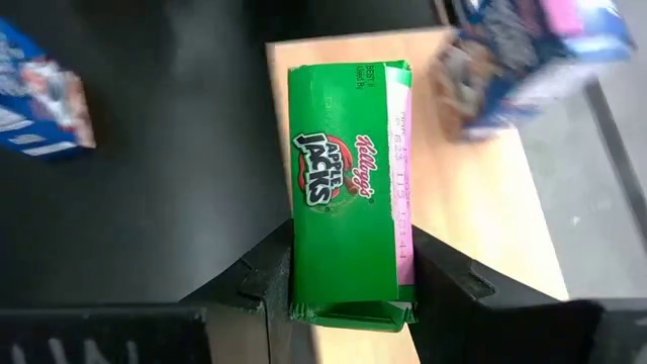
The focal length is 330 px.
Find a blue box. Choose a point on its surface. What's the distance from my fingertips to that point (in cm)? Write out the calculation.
Where the fingertips would meet: pixel (353, 238), depth ≈ 10.9 cm
Blue box: pixel (533, 46), depth ≈ 17.3 cm
Forward = object depth - fingertip depth = 17.3 - 10.9 = 6.4 cm
Right of the fingertips ≈ 10.2 cm
Down from the fingertips ≈ -9.1 cm
Distance = √(forward² + right² + down²) = √(6.4² + 10.2² + (-9.1)²) = 15.1 cm
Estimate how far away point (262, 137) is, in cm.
30.8
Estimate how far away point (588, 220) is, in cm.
119.1
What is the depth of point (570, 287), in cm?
112.8
